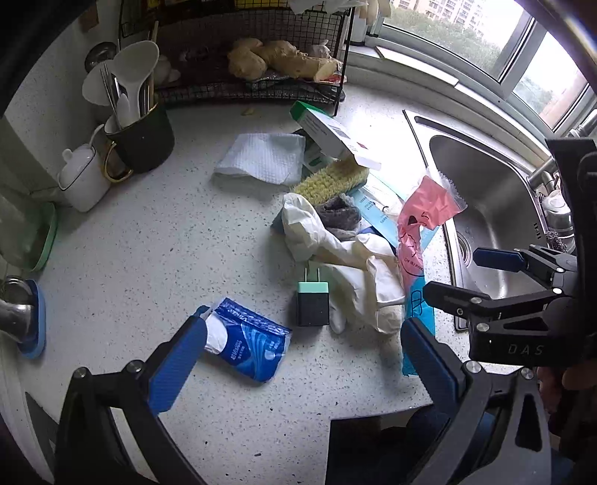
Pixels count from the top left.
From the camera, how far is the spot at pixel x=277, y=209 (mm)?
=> 249 mm
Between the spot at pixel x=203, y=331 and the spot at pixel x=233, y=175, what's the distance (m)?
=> 0.209 m
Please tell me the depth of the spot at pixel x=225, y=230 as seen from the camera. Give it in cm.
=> 23.4 cm
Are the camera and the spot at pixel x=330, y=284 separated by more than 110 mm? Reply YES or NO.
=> YES
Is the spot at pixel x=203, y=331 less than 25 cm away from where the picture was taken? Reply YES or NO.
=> YES
